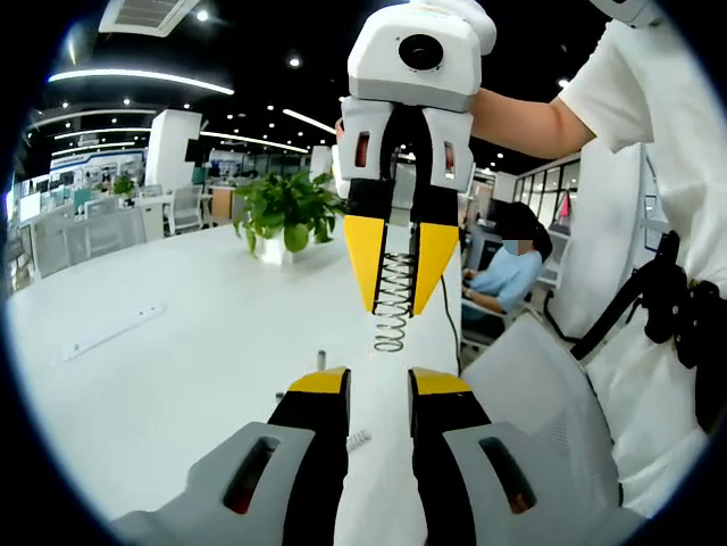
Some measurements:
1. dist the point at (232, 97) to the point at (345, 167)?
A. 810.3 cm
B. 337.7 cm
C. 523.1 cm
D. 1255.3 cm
C.
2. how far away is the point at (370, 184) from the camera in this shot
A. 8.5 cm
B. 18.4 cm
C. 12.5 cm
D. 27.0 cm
C.
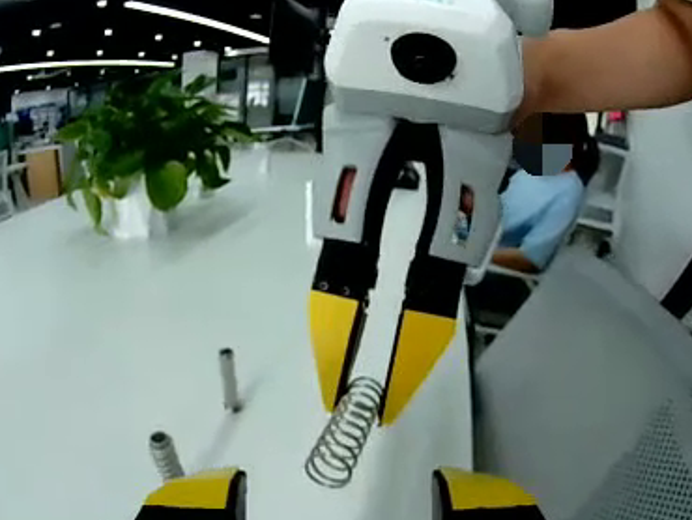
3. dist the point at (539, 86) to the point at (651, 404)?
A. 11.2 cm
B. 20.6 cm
B.
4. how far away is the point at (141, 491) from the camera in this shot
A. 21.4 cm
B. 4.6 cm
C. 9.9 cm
A.
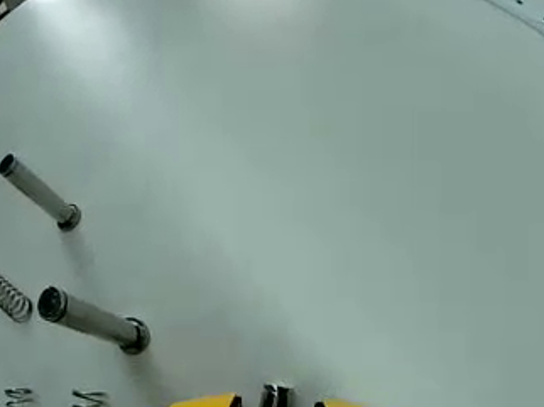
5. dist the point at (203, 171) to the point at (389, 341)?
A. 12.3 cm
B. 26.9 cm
A.
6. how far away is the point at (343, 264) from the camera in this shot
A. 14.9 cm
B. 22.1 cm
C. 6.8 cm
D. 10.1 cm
A.
